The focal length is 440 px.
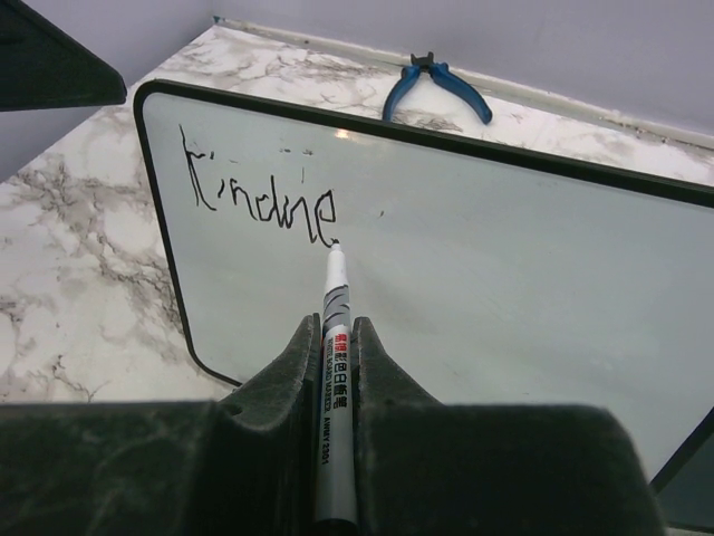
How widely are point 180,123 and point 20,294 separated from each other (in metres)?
0.311

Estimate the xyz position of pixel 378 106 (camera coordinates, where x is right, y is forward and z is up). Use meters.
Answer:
(0.022, 0.521, 0.196)

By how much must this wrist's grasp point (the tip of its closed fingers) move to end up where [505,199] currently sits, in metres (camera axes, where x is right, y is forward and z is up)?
(0.064, 0.025, 0.048)

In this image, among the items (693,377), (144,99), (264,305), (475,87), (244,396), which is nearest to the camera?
(244,396)

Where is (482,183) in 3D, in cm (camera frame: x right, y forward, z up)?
(4.9, 17.5, 3.5)

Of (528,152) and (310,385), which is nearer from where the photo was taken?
(310,385)

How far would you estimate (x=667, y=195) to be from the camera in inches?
5.89

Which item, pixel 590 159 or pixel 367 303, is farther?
pixel 590 159

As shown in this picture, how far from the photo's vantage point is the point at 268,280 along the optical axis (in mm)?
254

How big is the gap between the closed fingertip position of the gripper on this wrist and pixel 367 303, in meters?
0.083

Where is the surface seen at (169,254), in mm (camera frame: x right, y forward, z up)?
(-122, 279, 11)

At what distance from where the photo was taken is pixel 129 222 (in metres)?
0.448

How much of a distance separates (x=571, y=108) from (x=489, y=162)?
0.411 m

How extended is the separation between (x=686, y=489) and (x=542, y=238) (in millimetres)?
204

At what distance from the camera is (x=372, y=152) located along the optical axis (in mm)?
188

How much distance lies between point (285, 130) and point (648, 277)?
0.535 feet

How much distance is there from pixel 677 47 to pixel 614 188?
0.394m

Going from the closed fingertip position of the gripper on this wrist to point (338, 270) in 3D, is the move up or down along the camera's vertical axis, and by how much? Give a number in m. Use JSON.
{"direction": "up", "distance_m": 0.020}

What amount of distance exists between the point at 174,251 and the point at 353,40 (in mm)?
468

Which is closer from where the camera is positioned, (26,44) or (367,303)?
(26,44)

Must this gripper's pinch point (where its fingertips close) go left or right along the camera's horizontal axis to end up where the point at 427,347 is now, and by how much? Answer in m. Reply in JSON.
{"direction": "right", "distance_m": 0.041}

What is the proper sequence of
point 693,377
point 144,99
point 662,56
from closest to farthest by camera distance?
point 693,377, point 144,99, point 662,56

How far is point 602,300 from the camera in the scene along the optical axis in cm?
17.7

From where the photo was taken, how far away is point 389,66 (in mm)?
569

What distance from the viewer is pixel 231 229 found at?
0.245 meters

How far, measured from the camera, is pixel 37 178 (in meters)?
0.498

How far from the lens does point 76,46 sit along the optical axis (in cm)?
16.2
